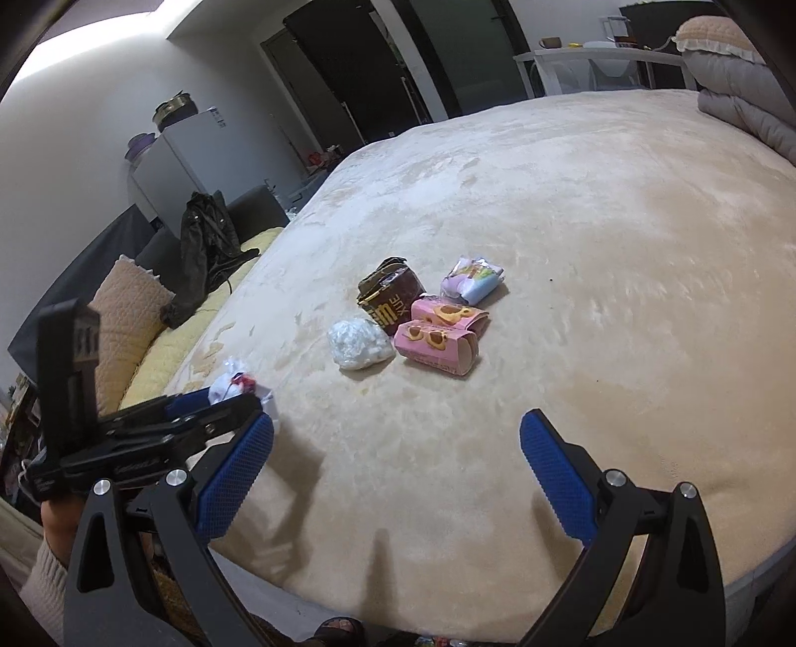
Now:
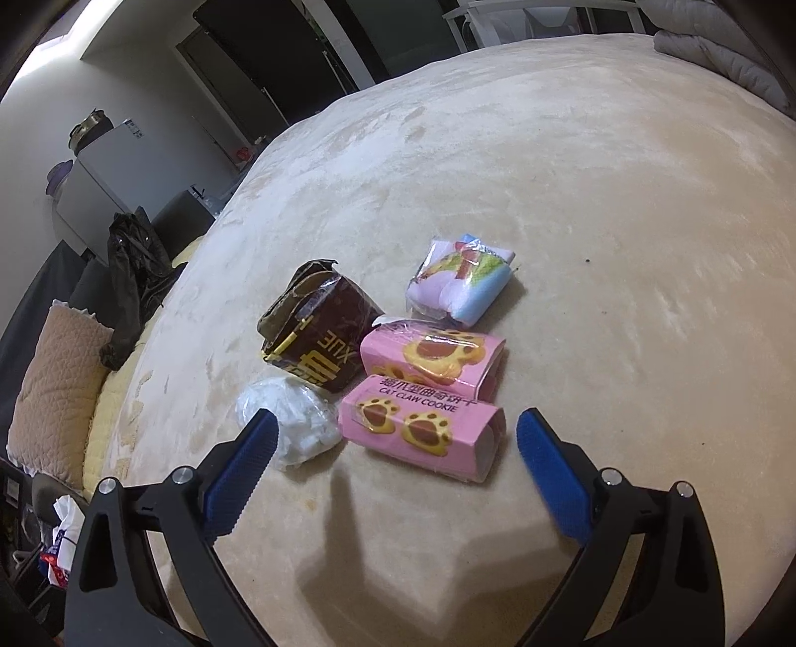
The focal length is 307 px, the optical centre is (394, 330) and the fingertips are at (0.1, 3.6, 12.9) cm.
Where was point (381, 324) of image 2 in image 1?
[425, 296]
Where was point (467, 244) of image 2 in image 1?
[477, 261]
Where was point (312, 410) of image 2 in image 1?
[378, 337]
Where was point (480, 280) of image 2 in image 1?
[479, 280]
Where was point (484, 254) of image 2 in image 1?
[485, 267]
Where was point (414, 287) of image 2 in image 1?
[445, 281]
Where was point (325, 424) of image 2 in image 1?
[384, 345]
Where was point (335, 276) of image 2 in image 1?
[405, 267]
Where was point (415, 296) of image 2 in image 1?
[445, 286]
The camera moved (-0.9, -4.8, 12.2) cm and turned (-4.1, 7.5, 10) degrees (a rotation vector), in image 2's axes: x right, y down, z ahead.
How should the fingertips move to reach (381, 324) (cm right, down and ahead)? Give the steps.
Match in image 1: (425, 296)
Lens distortion: small
With the camera's turn undone = (425, 296) rotated by (4.1, -7.5, -10) degrees = (377, 272)
Disparity in y = 272 - 324 = -52 px
Pixels from centre = 272 - 330 = -58 px
Depth = (focal length * move down - pixels from centre * move ahead) / disparity = (307 * (-4.8) - (-58) * 12.2) / (-52) = (-1473.6 - (-707.6)) / (-52) = -766 / (-52) = 14.7 cm
Right of the camera = (x - centre x) * depth / focal length = (381 - 394) * 14.7 / 307 = -0.6 cm
Down from the camera = (y - centre y) * depth / focal length = (324 - 330) * 14.7 / 307 = -0.3 cm
Offset = (right, down, depth) - fingertips = (-0.6, -0.3, 14.7) - (0.1, 3.6, 12.9) = (-0.7, -3.9, 1.8) cm
Between the fingers? no
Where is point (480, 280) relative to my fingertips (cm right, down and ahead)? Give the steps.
Match in image 1: (479, 280)
Lens distortion: small
With the camera's turn undone = (479, 280) rotated by (4.1, -7.5, -10) degrees = (427, 248)
Disparity in x = 427 - 480 = -53 px
Pixels from centre = 427 - 394 = 33 px
Depth = (focal length * move right - pixels from centre * move ahead) / disparity = (307 * (-0.9) - 33 * 12.2) / (-53) = (-276.3 - 402.6) / (-53) = -678.9 / (-53) = 12.8 cm
Right of the camera: about 3.7 cm
Down from the camera: about -2.2 cm
Offset = (right, down, depth) - fingertips = (3.7, -2.2, 12.8) - (0.1, 3.6, 12.9) = (3.6, -5.8, -0.1) cm
Between the fingers? no
